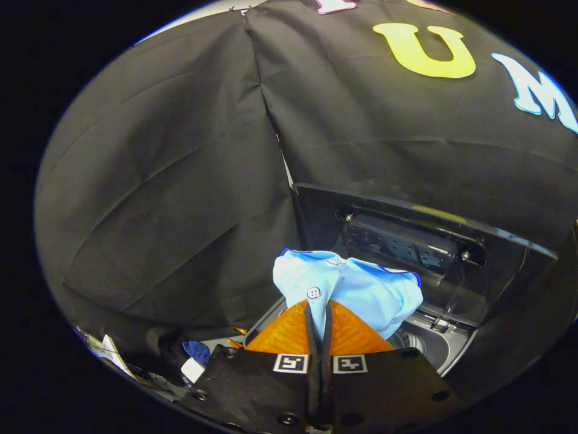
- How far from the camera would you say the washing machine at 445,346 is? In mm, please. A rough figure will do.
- 173 mm.
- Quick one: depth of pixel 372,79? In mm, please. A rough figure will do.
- 455 mm.
